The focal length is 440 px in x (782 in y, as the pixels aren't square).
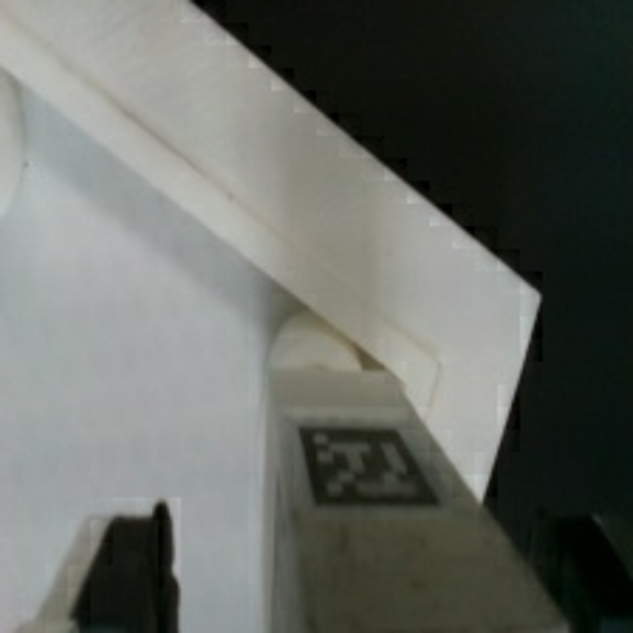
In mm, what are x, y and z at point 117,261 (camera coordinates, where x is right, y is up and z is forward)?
(-64, 9, 140)

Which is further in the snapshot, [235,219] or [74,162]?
[74,162]

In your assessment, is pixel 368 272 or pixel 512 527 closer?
pixel 368 272

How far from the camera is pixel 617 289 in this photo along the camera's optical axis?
14.9 centimetres

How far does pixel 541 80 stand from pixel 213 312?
111mm

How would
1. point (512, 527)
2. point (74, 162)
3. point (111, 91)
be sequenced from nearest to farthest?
point (111, 91) → point (74, 162) → point (512, 527)

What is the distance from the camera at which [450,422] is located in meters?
0.12

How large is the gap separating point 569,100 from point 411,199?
6.5 cm

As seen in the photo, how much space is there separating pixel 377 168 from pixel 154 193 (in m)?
0.07

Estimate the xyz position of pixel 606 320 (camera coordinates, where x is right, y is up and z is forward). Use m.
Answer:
(0.095, -0.002, 0.150)

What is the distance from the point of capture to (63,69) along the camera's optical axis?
110mm

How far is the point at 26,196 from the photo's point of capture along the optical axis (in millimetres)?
137

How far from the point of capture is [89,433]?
146 millimetres

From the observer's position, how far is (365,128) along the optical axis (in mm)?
140

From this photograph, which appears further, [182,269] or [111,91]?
[182,269]

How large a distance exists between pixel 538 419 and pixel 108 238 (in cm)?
14.5

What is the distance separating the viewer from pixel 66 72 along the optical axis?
4.32 inches

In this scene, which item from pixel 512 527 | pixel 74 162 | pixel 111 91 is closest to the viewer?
pixel 111 91

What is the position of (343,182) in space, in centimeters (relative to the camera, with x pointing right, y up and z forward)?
(0.6, 1.9, 11.5)

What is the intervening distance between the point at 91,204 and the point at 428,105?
10.6 cm

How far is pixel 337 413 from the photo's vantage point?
0.281 ft

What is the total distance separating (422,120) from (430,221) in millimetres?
32

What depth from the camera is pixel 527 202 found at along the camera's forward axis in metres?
0.14
